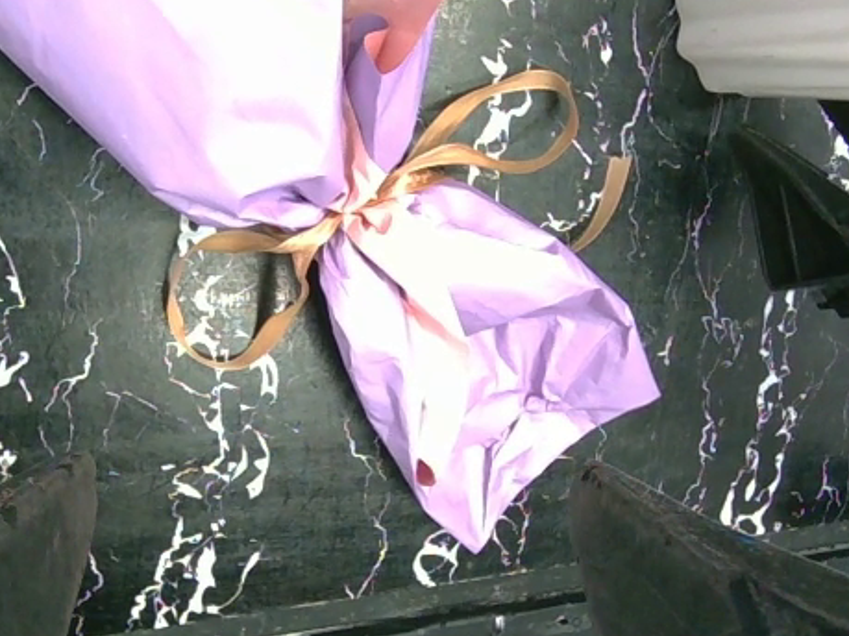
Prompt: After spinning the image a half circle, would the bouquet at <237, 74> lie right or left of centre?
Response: right

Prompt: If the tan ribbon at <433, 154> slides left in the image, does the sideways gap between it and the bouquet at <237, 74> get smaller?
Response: yes

